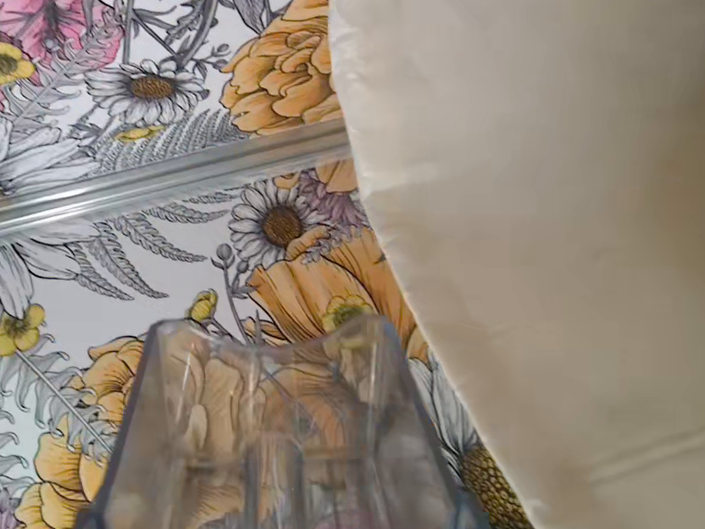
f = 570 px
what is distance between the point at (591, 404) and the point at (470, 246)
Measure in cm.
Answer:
8.5 cm
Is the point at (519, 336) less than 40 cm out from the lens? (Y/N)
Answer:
Y
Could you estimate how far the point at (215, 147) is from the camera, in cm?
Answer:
72.0 cm
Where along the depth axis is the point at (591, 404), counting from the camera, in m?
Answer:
0.206 m
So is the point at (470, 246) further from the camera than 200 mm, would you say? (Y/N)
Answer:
Y
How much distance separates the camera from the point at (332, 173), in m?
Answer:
0.766 m
